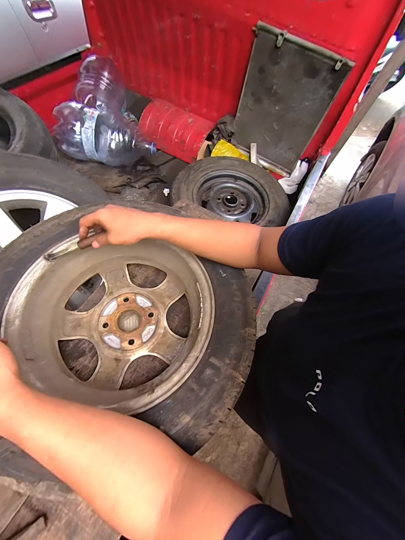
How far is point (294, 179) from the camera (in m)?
1.125
